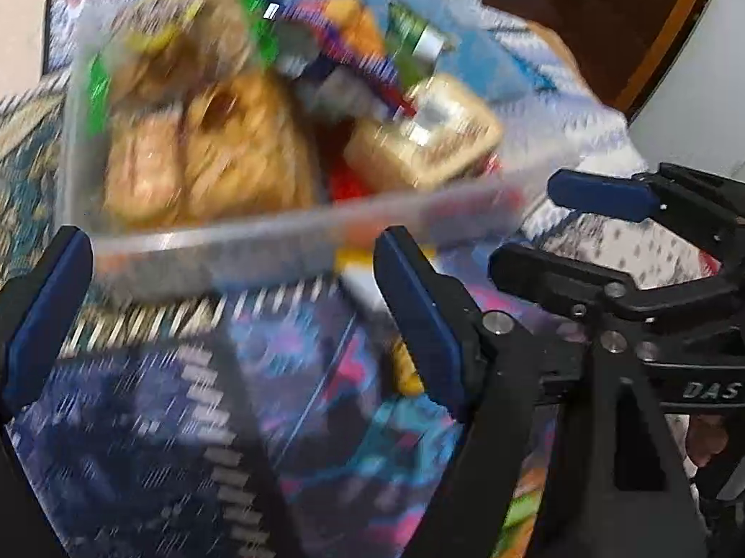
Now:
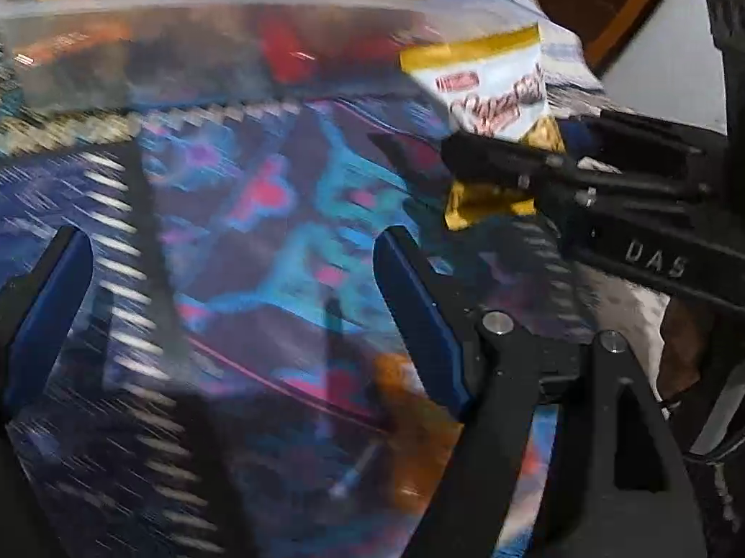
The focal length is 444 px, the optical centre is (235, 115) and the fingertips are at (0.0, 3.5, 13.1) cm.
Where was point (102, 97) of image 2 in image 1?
[184, 285]
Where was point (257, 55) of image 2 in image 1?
[334, 243]
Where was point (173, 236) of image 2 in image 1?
[267, 423]
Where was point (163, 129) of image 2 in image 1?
[247, 314]
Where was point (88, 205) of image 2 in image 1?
[183, 397]
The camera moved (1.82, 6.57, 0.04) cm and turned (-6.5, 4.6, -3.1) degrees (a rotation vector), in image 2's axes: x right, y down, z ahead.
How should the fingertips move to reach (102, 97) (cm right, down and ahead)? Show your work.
In image 1: (184, 285)
Lens distortion: too large to triangulate
Depth ≈ 20.4 cm
Right of the camera ≈ -6.3 cm
Down from the camera ≈ -0.9 cm
Offset = (right, down, depth) - fingertips = (-6.3, -0.9, 20.4) - (0.0, 3.5, 13.1) = (-6.3, -4.4, 7.3) cm
Between the fingers? no
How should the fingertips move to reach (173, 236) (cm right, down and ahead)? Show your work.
In image 1: (267, 423)
Lens distortion: too large to triangulate
Depth ≈ 17.2 cm
Right of the camera ≈ -2.5 cm
Down from the camera ≈ 4.9 cm
Offset = (right, down, depth) - fingertips = (-2.5, 4.9, 17.2) - (0.0, 3.5, 13.1) = (-2.5, 1.4, 4.1) cm
Between the fingers? no
